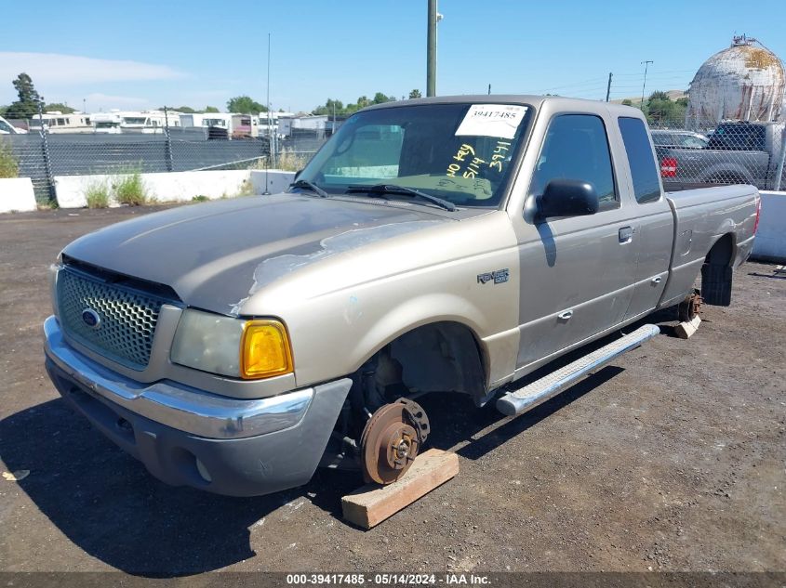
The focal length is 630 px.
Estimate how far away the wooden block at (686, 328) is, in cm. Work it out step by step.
Endpoints: (675, 331), (701, 320)
True size ≈ 26.4 cm
Size in the image = √((701 − 675)² + (331 − 320)²) = 28 px
Distance = focal length × true size / size in the image = 630 × 26.4 / 28 = 594.0 cm
